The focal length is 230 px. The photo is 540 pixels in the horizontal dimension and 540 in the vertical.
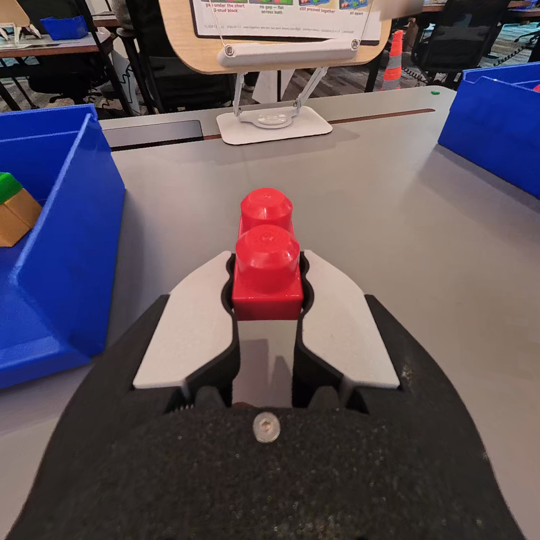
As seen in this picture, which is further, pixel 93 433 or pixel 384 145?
pixel 384 145

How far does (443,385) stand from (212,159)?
0.431 metres

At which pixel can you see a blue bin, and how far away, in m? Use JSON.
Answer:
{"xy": [73, 233], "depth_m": 0.170}

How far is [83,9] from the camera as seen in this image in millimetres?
1306

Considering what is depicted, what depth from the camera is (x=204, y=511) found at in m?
0.038

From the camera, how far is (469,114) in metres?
0.358

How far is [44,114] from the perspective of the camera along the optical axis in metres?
0.265

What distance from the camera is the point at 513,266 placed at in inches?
9.45

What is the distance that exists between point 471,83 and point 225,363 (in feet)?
1.706

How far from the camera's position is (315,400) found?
0.057 metres

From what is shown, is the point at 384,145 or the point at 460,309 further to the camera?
the point at 384,145

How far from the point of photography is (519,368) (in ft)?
0.581

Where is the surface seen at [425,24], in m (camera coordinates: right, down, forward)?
(1.347, -2.132, 1.964)

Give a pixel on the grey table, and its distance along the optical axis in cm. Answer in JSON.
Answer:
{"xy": [380, 233], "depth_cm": 27.5}

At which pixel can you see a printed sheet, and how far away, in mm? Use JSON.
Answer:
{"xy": [280, 17], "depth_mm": 321}

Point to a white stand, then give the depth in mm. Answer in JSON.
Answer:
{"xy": [273, 124], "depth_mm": 465}

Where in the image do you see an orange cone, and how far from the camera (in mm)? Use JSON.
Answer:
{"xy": [393, 62], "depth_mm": 1486}

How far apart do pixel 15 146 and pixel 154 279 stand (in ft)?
0.826

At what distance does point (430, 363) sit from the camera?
0.067m

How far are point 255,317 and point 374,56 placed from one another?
488 mm

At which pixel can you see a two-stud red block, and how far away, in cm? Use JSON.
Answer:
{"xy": [266, 263], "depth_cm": 8.7}

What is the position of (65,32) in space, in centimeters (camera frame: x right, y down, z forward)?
(-148.7, -172.4, 164.5)

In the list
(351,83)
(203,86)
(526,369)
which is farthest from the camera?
(351,83)
